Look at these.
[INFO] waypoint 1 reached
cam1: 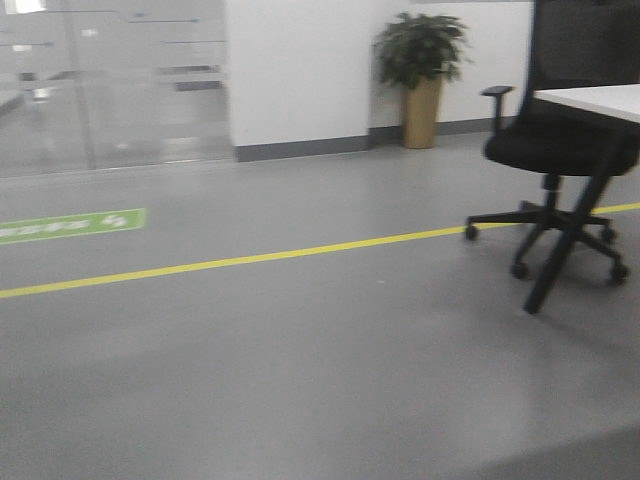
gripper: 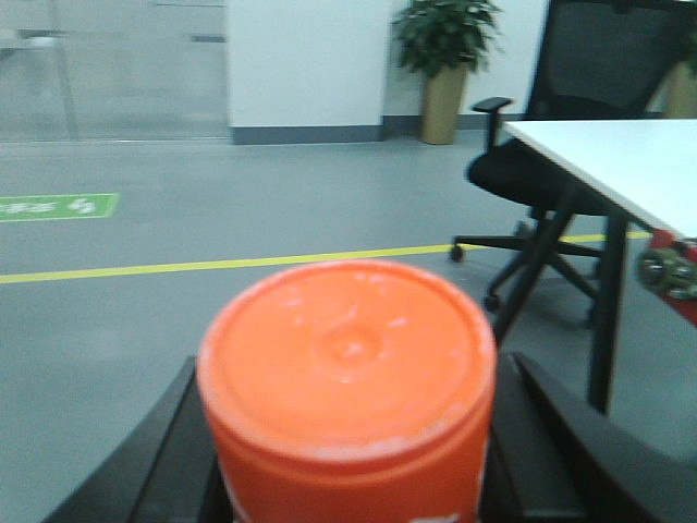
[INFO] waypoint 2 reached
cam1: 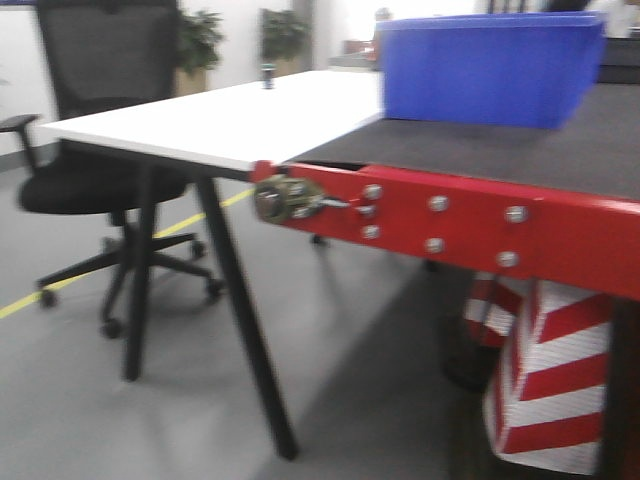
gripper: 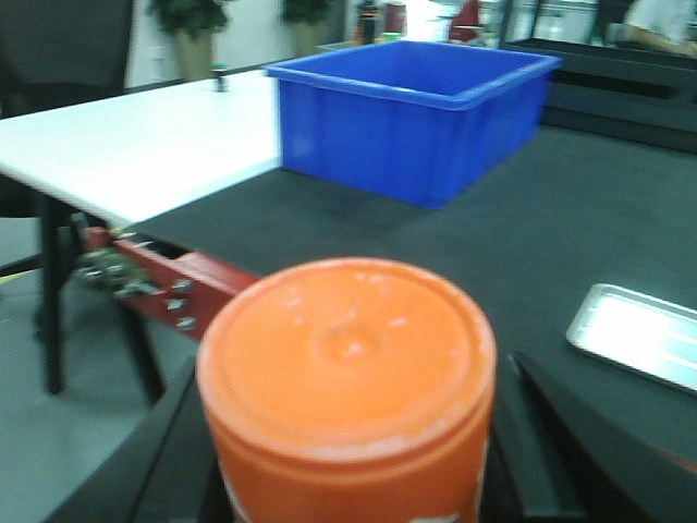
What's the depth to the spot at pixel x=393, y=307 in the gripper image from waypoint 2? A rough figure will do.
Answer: 0.1 m
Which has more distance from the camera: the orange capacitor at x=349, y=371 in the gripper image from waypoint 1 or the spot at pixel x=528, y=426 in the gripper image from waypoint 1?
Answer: the spot at pixel x=528, y=426 in the gripper image from waypoint 1
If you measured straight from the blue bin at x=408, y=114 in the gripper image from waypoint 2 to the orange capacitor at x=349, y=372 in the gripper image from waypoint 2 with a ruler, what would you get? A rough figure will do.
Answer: 0.8 m
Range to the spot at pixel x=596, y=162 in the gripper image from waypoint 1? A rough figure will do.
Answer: 1.2 m
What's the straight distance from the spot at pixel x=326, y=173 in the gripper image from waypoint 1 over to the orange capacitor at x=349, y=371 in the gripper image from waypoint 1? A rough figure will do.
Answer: 3.3 m
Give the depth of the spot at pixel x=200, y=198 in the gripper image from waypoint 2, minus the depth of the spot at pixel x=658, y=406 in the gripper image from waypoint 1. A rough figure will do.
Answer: -0.7 m
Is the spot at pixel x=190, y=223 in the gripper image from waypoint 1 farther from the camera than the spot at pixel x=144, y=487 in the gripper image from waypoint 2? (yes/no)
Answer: yes
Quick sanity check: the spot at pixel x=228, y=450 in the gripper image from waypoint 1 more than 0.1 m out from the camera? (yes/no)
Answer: no
